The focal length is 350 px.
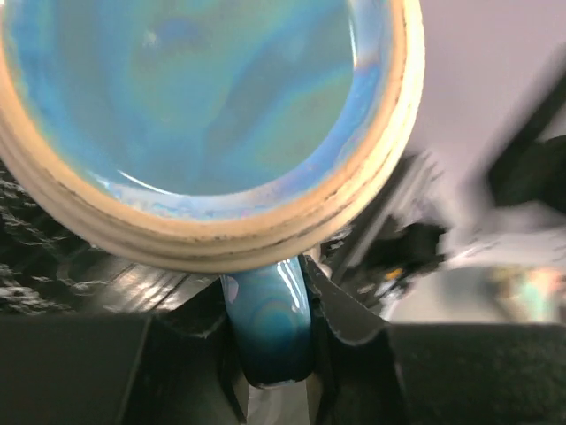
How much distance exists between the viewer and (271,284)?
0.286ft

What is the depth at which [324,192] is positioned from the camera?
72 mm

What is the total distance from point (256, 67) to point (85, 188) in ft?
0.150

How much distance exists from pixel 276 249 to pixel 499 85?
0.750 m

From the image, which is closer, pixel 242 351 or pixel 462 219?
pixel 242 351

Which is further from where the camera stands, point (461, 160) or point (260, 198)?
point (461, 160)

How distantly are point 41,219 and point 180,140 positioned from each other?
423 mm

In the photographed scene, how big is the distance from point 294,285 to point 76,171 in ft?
0.187

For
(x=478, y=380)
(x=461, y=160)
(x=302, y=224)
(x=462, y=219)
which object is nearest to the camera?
(x=478, y=380)

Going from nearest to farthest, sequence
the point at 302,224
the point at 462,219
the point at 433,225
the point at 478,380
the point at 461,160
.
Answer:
the point at 478,380, the point at 302,224, the point at 433,225, the point at 461,160, the point at 462,219

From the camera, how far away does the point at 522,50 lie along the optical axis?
1.945 ft

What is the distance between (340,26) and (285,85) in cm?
1.8

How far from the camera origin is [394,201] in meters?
0.765

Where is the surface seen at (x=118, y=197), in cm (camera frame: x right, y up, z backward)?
(-3.6, 0.4, -7.4)

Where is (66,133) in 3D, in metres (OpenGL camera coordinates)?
(-0.048, 0.018, -0.075)

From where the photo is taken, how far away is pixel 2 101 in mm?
73

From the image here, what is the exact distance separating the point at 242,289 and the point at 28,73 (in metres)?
0.068

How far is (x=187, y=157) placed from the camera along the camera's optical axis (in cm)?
7.6

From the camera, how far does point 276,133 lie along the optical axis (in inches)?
2.97

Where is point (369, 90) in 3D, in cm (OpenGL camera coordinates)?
(1.8, 2.7, -7.5)

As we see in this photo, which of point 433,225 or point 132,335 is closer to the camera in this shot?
point 132,335

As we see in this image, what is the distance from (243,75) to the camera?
0.254ft

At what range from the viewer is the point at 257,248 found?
7.4 cm
